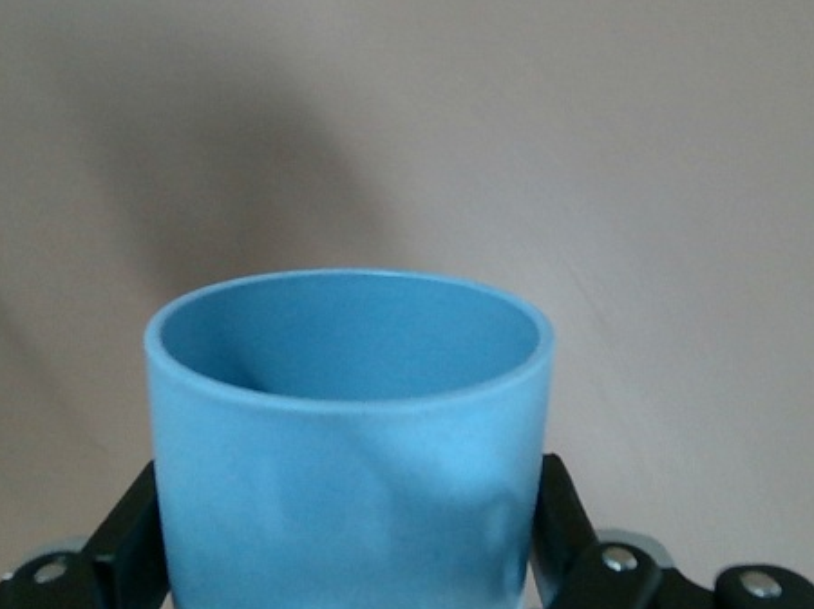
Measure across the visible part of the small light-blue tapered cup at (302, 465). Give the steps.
Real size ~ 7.5 cm
Edge pixels: (156, 465), (539, 465)
Size in pixels = 539 - 156 = 383 px
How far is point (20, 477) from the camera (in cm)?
33.4
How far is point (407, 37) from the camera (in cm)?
32.6
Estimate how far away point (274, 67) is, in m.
0.33
